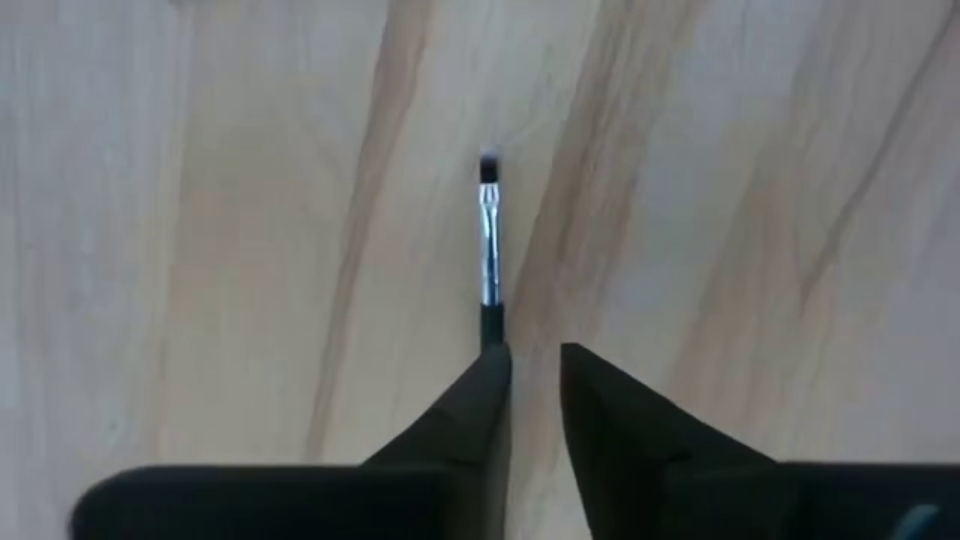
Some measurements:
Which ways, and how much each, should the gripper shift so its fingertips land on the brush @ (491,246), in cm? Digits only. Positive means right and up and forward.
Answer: [-0.8, +1.9, +2.5]
